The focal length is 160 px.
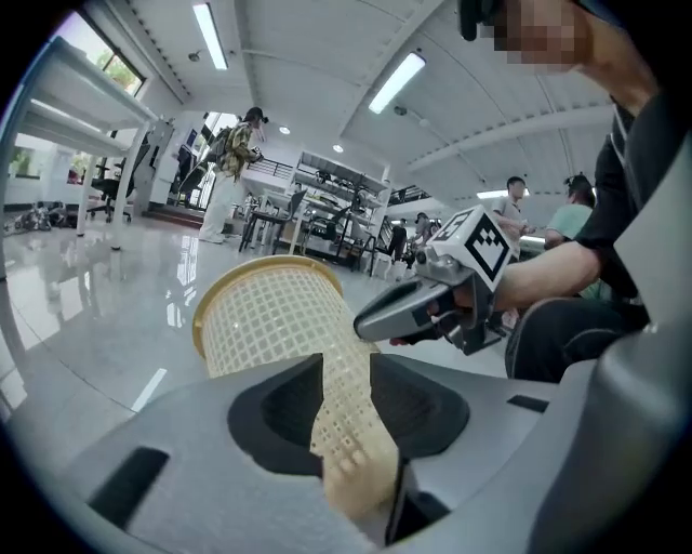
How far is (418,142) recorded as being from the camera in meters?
2.716

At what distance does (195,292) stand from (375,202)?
3.321 metres

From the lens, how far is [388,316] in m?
0.154

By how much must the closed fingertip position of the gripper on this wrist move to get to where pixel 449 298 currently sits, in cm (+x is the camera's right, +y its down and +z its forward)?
(10.4, -2.7, 5.0)

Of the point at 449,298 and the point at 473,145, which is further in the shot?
the point at 473,145

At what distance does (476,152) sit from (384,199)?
87.23 inches

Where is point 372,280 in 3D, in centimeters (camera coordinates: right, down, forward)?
(37.4, 10.3, 227.1)

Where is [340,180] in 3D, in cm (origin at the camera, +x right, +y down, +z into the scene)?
(-11.4, -187.2, 302.7)

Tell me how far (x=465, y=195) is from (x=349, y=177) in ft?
11.564

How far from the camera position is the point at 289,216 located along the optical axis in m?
1.564

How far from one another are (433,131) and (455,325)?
375.1 cm

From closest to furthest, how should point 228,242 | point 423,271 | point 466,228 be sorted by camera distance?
point 466,228 < point 423,271 < point 228,242

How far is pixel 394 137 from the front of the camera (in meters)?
2.850

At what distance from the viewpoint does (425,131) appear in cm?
234.3

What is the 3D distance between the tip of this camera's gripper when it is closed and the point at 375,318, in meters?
0.055

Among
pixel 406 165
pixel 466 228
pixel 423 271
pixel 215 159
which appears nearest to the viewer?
pixel 466 228

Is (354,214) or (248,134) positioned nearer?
(248,134)

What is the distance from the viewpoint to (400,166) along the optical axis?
3.658 meters

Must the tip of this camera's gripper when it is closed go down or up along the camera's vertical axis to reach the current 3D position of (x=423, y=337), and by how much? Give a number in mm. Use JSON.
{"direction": "down", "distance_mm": 35}

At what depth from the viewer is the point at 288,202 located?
6.602ft

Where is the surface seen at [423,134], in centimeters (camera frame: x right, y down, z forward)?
(151.6, -271.7, 245.8)

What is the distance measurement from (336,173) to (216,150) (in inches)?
98.09

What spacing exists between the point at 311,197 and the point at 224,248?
1.923 m

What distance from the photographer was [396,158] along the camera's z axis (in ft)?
11.711

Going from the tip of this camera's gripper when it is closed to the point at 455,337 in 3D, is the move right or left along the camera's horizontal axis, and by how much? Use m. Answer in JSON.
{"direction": "right", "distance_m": 0.119}

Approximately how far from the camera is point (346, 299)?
1.056 meters
